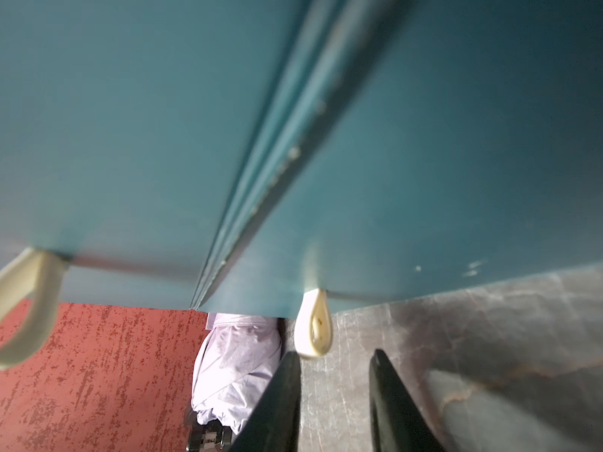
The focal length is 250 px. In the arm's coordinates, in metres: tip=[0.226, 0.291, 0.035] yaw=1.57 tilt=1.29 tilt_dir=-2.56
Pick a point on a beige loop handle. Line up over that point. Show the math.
Beige loop handle: at (314, 324)
Going straight down, the gripper lands at: (332, 365)
Gap right in the picture ≈ 0.002 m
Gap up in the picture ≈ 0.013 m
Picture right, in the arm's axes = (cos(yaw), sin(yaw)) = (cos(1.57), sin(1.57)) = (0.001, 1.000)
Picture up, in the arm's axes = (-sin(yaw), cos(yaw)) = (-1.000, 0.001)
Move = gap right × picture right + gap up × picture up = 0.002 × (0.001, 1.000) + 0.013 × (-1.000, 0.001) = (-0.013, 0.002) m
New position = tip + move = (0.226, 0.291) + (-0.013, 0.002) = (0.213, 0.293) m
Length of the move = √((-0.013)² + 0.002²) = 0.013 m
Lined up before the move (within 0.02 m)? 0.013 < 0.02, so yes
